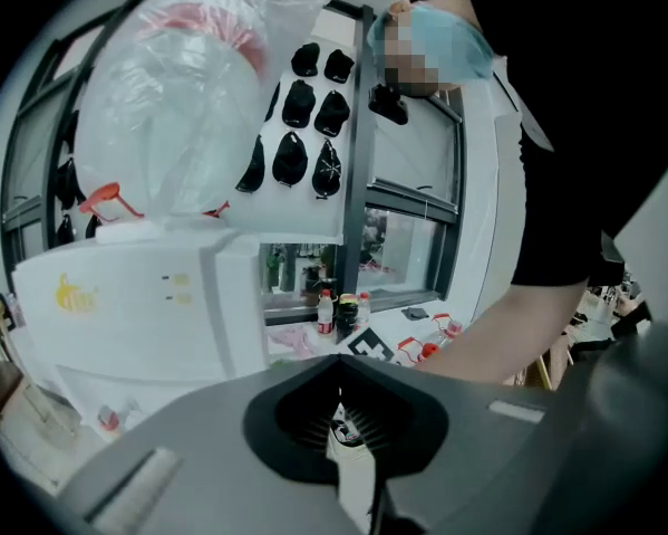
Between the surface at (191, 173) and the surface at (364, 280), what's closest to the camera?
the surface at (191, 173)

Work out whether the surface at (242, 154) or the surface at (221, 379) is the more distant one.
the surface at (242, 154)

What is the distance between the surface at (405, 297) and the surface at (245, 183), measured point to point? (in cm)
roughly 112.7 centimetres

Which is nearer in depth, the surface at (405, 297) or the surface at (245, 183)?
the surface at (245, 183)

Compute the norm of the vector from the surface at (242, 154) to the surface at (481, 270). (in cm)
roughly 135.7 centimetres

